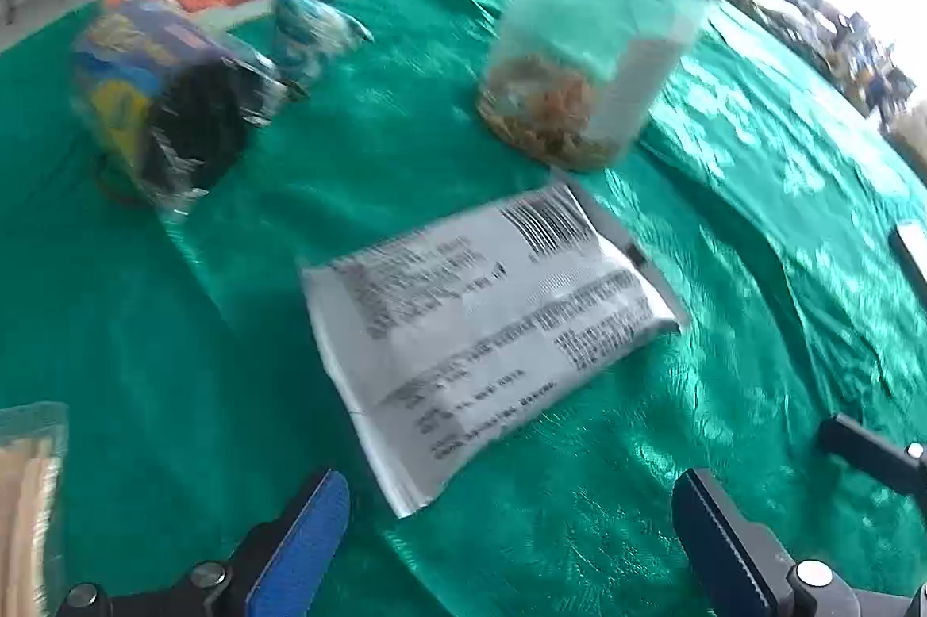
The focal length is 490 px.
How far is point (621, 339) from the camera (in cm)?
17.0
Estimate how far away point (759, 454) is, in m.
0.181
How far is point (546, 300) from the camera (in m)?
0.165
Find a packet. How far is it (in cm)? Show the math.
Location: (454, 330)
Edges: (416, 231), (540, 411)
Span in the image = sqrt((540 - 416)**2 + (411 - 231)**2) = 219 px
True span ~ 7.4 cm
Distance = focal length * true span / span in the image = 490 * 7.4 / 219 = 16.6 cm
